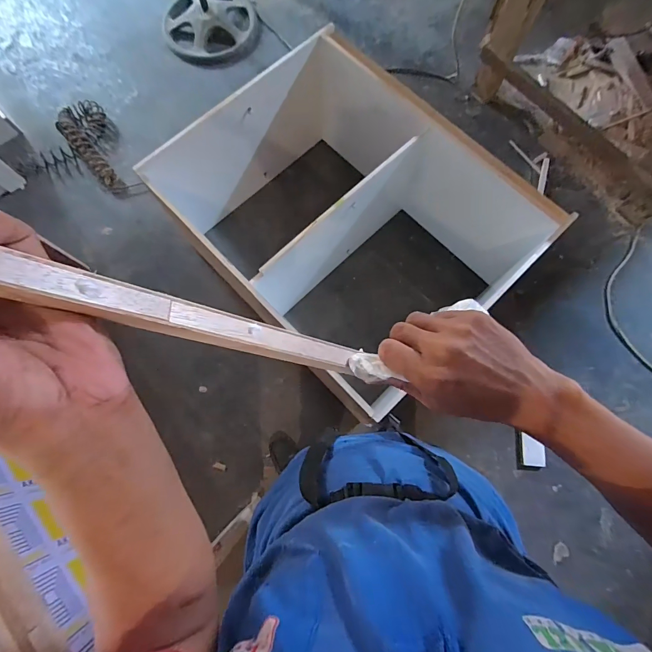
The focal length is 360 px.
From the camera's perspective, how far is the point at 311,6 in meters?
1.796

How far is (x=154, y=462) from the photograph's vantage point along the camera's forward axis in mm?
220

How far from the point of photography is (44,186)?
156.4 cm

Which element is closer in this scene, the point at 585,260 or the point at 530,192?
the point at 530,192

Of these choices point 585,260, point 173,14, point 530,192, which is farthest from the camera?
point 173,14

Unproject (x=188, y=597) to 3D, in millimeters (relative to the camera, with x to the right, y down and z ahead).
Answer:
(-102, 202, 265)

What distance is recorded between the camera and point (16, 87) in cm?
163.5

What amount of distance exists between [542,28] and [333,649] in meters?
2.342

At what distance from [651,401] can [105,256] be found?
2273 mm

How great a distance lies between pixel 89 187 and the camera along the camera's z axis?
1.568m

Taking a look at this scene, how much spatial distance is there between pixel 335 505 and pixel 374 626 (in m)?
0.125

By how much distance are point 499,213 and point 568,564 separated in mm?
1188

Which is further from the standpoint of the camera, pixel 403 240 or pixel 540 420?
pixel 403 240

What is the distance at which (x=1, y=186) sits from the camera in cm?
149.0

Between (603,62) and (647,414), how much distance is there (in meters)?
1.581

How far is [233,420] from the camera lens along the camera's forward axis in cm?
135.4

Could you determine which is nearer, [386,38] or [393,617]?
[393,617]

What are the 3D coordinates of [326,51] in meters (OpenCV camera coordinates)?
(0.003, -0.967, 1.257)

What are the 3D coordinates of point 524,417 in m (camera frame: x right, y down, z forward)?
(0.155, 0.071, 0.279)

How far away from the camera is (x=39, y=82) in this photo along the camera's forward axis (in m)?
1.666

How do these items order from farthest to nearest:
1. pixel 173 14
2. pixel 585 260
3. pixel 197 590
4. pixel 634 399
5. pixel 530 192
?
pixel 173 14
pixel 585 260
pixel 634 399
pixel 530 192
pixel 197 590

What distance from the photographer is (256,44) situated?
1.734 m

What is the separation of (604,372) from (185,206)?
1665 millimetres
